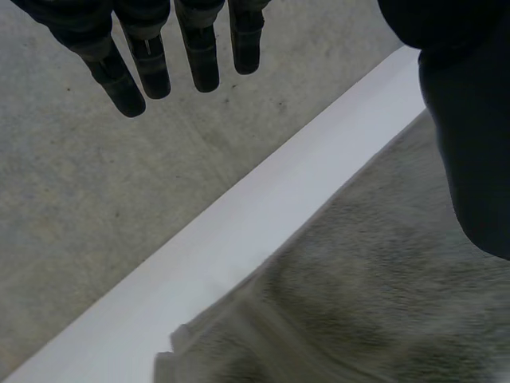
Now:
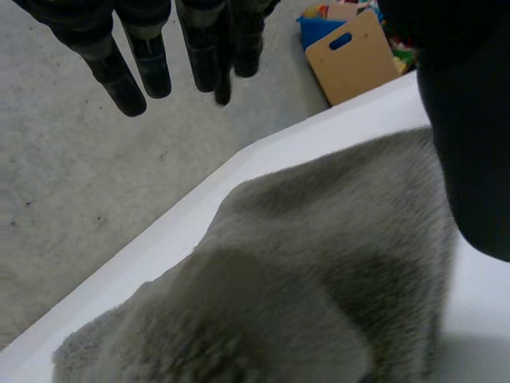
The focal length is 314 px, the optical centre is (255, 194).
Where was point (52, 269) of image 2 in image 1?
[250, 141]
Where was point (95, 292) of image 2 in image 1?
[297, 155]
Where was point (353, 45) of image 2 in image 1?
out of view
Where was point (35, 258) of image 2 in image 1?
[239, 131]
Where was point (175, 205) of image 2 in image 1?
[339, 98]
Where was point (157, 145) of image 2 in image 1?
[325, 40]
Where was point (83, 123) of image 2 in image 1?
[269, 16]
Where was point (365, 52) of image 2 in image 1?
out of view
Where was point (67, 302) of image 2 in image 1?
[267, 165]
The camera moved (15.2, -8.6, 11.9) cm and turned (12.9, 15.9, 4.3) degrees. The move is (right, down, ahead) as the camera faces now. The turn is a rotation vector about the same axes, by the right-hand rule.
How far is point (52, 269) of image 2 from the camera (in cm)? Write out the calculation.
In image 1: (250, 141)
Lens distortion: small
Without the rotation = (250, 141) rotated by (-12.9, -15.9, -4.3) degrees = (159, 216)
Disparity in x = 159 - 52 = 107 px
Pixels from centre = 159 - 255 = -96 px
Depth = (focal length * move right - pixels from centre * move ahead) / disparity = (314 * 15.2 - (-96) * 11.9) / 107 = (4772.8 - (-1142.4)) / 107 = 5915.2 / 107 = 55.3 cm
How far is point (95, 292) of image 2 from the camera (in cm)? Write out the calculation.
In image 1: (297, 155)
Lens distortion: small
Without the rotation = (297, 155) rotated by (-12.9, -15.9, -4.3) degrees = (209, 227)
Disparity in x = 209 - 95 = 114 px
Pixels from centre = 209 - 255 = -46 px
Depth = (focal length * move right - pixels from centre * move ahead) / disparity = (314 * 15.2 - (-46) * 11.9) / 114 = (4772.8 - (-547.4)) / 114 = 5320.2 / 114 = 46.7 cm
